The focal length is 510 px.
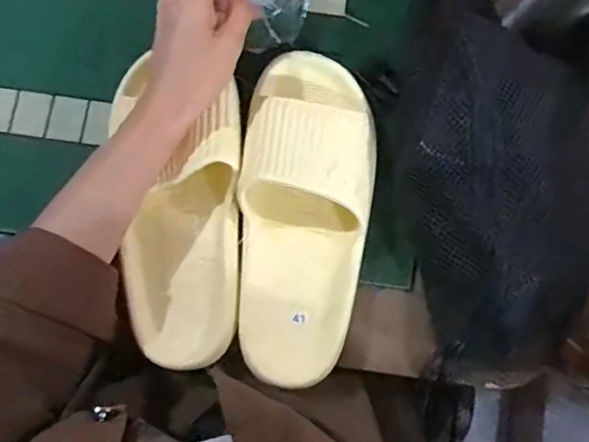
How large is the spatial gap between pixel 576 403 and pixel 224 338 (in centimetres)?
97.3

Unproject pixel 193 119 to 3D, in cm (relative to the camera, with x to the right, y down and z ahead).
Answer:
(-7.6, -7.6, 38.7)

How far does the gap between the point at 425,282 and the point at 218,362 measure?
0.181 m

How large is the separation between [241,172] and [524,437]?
0.991m

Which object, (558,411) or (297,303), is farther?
(558,411)

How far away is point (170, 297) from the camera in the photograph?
1.337 feet

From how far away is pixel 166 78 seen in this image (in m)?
0.364

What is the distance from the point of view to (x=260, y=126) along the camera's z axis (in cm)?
39.5

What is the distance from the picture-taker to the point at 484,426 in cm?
109.8

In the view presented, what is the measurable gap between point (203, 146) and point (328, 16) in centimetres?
18.2

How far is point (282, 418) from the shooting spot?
13.87 inches

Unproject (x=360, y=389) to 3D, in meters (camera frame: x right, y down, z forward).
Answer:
(0.056, 0.143, 0.435)

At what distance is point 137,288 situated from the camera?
1.301ft

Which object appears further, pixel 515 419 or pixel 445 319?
pixel 515 419

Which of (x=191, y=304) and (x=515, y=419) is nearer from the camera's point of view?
(x=191, y=304)

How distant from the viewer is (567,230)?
407 mm

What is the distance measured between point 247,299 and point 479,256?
19.4cm

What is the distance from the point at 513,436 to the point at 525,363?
2.580 ft

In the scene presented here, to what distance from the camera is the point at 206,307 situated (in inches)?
15.64

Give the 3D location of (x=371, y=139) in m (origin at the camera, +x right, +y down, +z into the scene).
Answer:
(0.062, -0.066, 0.415)

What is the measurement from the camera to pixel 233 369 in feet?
1.357
